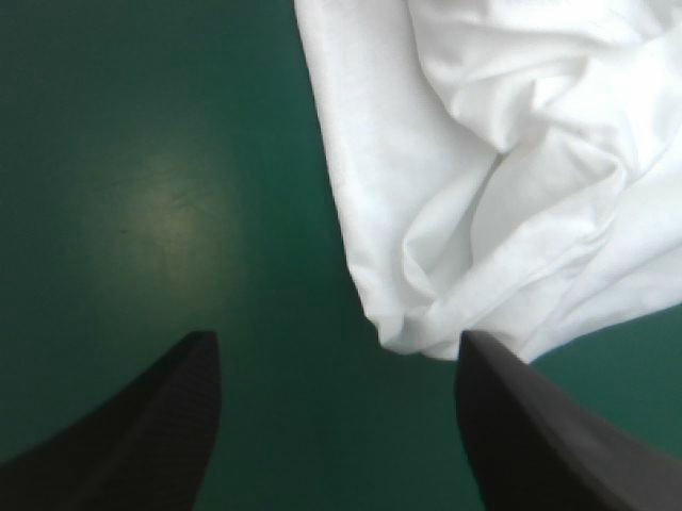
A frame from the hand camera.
**The T-shirt at <480, 160>: how do the jaws need to move on all three axes to get there?**
4.9 cm to the right; 2.9 cm up; 8.0 cm forward

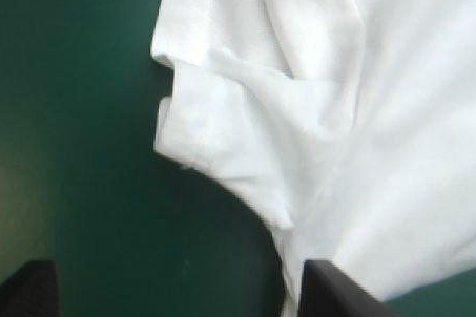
**The T-shirt at <351, 90>: how do the jaws need to move on all three axes to get there?**
7.7 cm to the right; 1.8 cm up; 12.7 cm forward

